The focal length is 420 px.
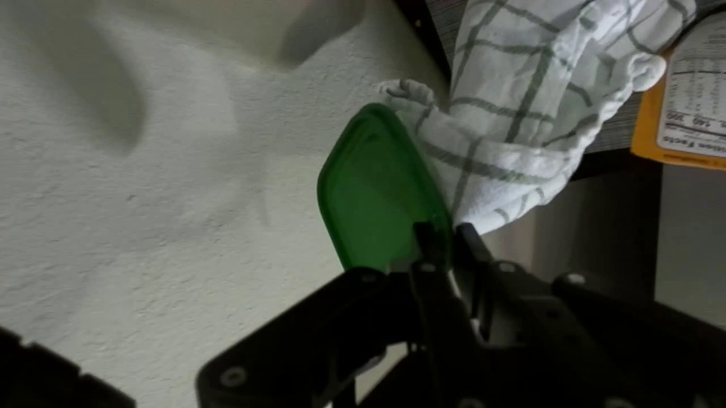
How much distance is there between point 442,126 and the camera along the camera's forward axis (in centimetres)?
17.4

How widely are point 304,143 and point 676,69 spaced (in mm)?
298

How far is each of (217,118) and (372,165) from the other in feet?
0.57

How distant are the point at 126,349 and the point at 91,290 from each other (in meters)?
0.04

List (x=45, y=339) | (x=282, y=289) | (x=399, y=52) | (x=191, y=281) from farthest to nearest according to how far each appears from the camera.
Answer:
(x=399, y=52), (x=282, y=289), (x=191, y=281), (x=45, y=339)

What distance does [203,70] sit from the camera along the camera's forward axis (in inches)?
12.15

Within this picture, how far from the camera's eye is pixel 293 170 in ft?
1.17

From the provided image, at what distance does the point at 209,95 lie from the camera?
1.013 ft

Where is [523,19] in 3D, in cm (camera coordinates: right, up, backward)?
(7.0, 8.3, -18.6)

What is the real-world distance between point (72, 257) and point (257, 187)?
5.15 inches

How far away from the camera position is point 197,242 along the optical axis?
0.950 feet

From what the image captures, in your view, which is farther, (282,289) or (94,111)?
(282,289)

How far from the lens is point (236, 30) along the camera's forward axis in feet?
1.10

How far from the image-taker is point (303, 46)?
38.3 centimetres

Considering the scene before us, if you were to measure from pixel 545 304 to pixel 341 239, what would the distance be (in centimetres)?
13.3

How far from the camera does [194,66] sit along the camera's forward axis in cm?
30.4

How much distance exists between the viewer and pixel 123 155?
263 millimetres

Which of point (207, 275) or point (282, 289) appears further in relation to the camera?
point (282, 289)

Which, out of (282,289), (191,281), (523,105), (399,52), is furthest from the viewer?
(399,52)

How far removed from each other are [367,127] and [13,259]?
0.20 meters

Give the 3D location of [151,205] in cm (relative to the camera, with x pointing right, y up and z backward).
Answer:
(-13.9, 0.0, -27.1)

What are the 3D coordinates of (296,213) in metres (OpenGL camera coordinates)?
(-0.058, -0.006, -0.354)

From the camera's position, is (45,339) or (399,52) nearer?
(45,339)
